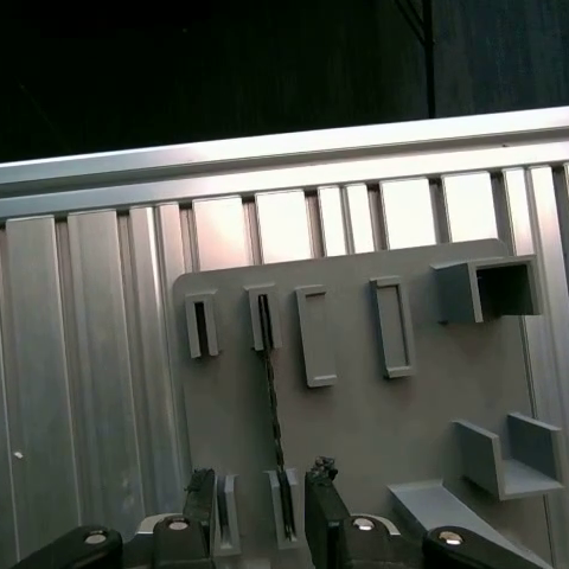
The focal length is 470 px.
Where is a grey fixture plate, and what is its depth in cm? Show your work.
Location: (387, 429)
Endpoints: (189, 436), (531, 397)
Span in pixels = sqrt((531 - 189)**2 + (436 - 397)**2) = 344 px
True span ~ 21.0 cm
Distance from the camera = focal length * true span / span in pixels = 470 * 21.0 / 344 = 28.7 cm
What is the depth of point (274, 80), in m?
1.135
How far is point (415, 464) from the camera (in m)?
0.283
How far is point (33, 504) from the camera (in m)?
0.288
